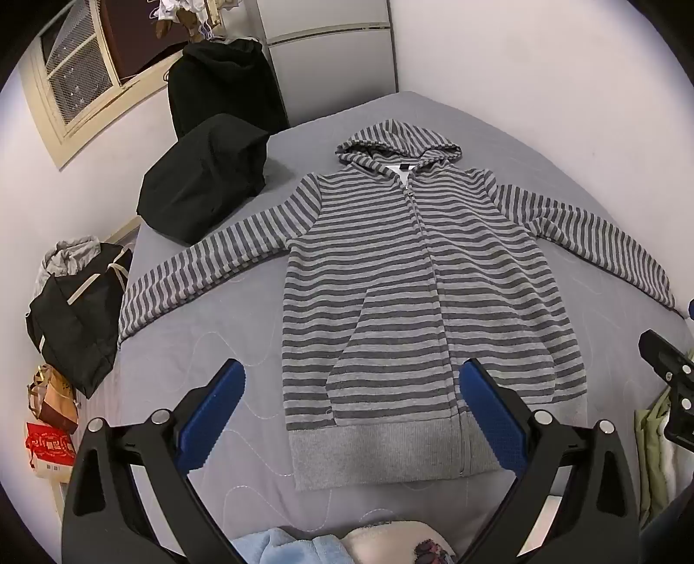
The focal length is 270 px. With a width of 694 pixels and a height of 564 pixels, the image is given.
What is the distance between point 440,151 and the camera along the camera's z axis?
1.751ft

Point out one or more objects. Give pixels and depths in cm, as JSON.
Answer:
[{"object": "grey bed", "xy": [195, 347], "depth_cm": 34.9}, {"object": "plain ribbed hem", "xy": [391, 451], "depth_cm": 24.5}, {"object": "striped hoodie", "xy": [412, 278], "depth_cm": 36.4}]

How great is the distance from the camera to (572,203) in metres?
0.409

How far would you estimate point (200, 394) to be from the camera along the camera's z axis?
0.077 metres

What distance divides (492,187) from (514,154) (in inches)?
8.09

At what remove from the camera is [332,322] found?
0.345 m

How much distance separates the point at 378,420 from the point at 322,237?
291 millimetres

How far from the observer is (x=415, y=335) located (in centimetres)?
32.0

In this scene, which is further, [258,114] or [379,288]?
[258,114]

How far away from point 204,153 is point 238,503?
25.04 inches

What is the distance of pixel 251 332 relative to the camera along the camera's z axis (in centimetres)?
35.8

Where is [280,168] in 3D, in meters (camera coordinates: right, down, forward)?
(-0.174, -0.298, 0.608)

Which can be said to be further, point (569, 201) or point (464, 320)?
point (569, 201)

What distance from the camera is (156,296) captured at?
39.5cm

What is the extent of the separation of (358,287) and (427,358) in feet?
0.450

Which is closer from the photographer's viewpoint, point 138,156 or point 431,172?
point 431,172

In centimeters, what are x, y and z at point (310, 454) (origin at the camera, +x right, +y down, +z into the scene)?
(-4.3, 18.4, 25.0)

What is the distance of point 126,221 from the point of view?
1.282 metres
